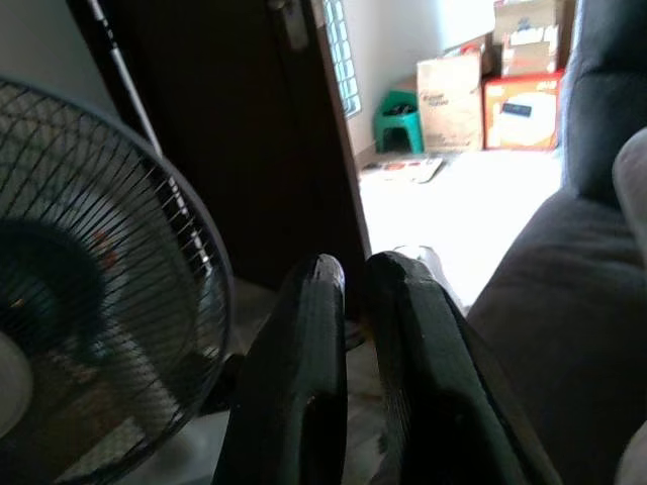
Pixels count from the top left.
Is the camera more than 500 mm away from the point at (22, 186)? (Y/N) N
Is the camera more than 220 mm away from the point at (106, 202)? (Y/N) Y
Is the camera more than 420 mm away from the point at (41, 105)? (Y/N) N
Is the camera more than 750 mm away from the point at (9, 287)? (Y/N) N
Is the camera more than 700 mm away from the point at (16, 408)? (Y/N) N
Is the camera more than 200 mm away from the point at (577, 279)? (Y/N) Y
